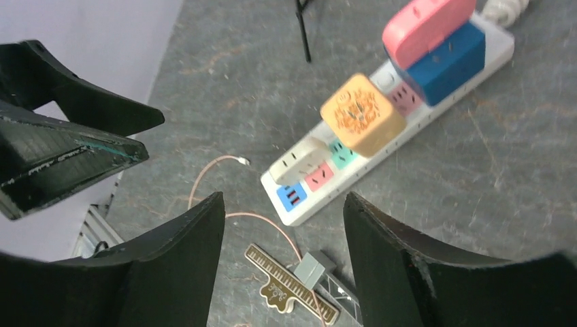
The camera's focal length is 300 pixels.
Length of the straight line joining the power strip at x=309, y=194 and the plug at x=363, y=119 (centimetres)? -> roughly 12.1 cm
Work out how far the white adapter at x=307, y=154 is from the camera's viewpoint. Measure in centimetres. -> roughly 29.8 cm
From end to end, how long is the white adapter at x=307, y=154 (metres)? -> roughly 0.066 m
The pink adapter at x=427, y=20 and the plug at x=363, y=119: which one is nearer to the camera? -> the pink adapter
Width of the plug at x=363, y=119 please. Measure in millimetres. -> roughly 74 mm
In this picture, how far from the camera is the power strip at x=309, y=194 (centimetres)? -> roughly 35.0 cm
